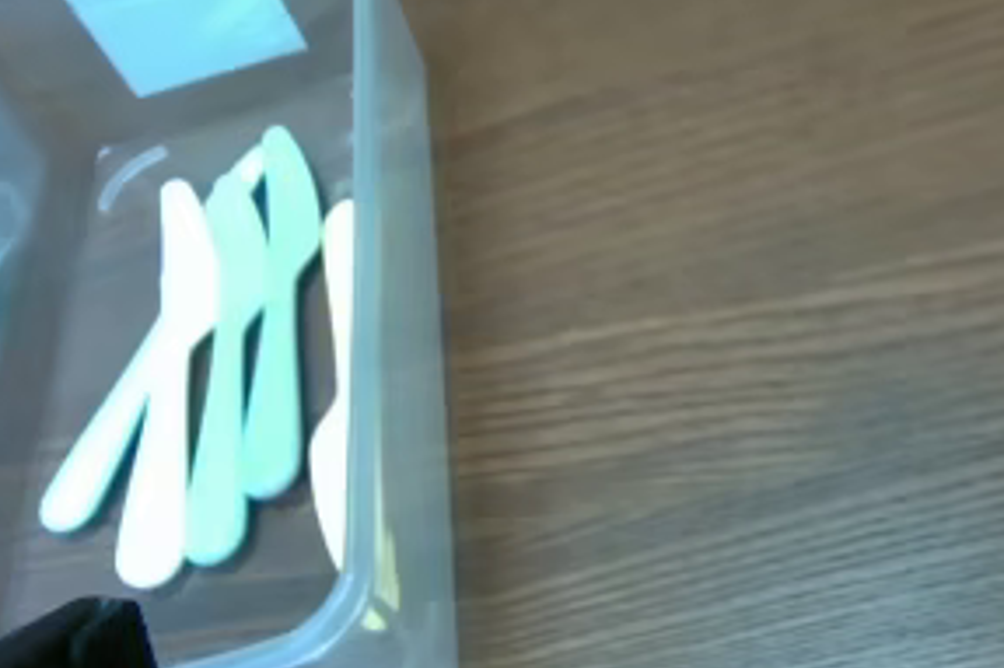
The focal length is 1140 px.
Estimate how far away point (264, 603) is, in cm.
37.0
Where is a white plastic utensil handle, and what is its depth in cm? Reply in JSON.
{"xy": [89, 473], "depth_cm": 40.6}
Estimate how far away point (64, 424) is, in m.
0.43
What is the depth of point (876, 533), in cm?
34.1
